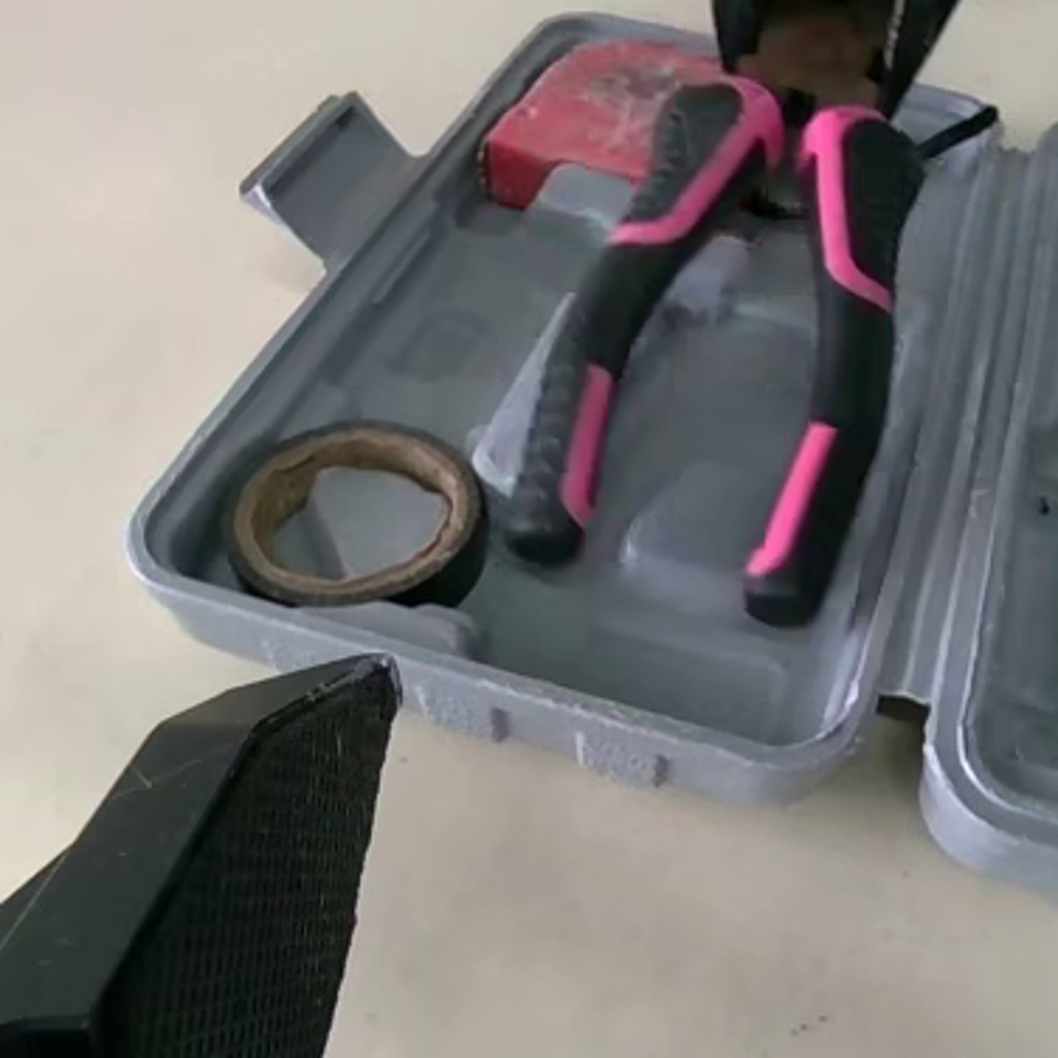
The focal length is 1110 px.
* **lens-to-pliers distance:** 21.2 centimetres
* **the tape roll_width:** 4.2 centimetres
